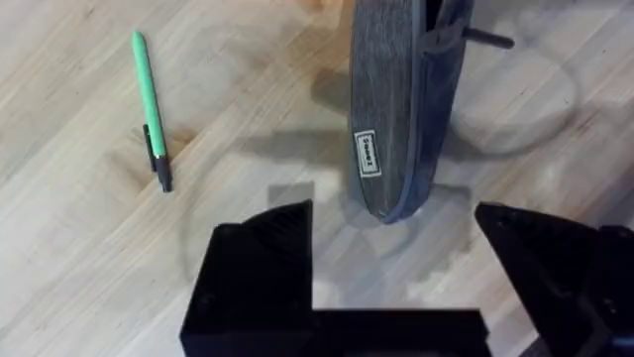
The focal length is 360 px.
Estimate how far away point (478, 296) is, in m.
0.338
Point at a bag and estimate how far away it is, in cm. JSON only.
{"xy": [390, 99], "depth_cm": 25.0}
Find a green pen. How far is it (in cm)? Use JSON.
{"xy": [149, 109], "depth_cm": 32.1}
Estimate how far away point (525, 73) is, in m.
0.335
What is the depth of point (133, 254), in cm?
33.1
